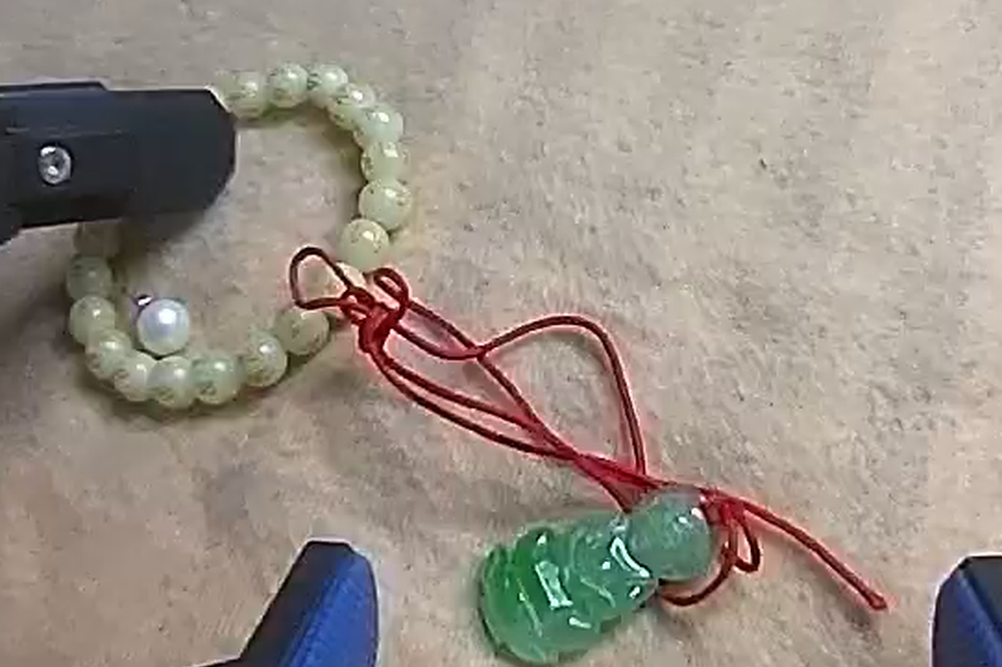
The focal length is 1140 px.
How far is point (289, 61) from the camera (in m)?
0.189
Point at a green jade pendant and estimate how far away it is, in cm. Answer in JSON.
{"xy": [555, 586], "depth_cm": 13.7}
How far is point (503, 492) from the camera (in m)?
0.146
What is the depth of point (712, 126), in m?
0.172
